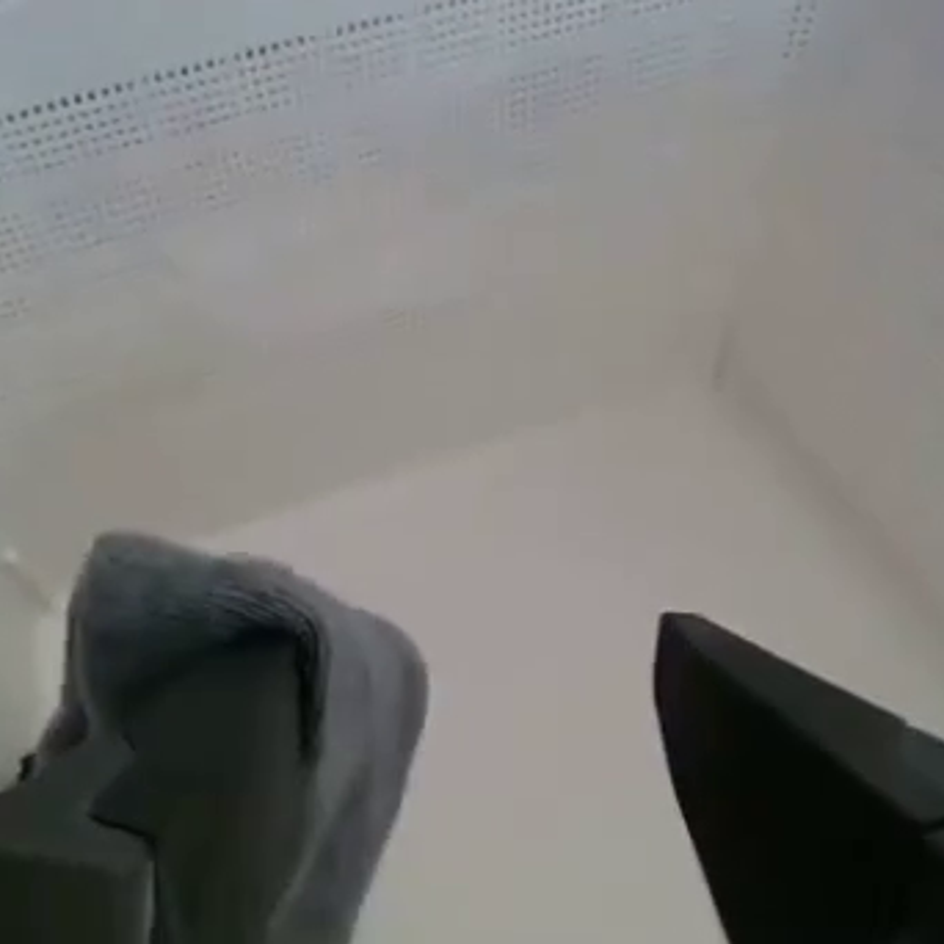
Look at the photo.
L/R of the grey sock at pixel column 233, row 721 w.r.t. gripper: left
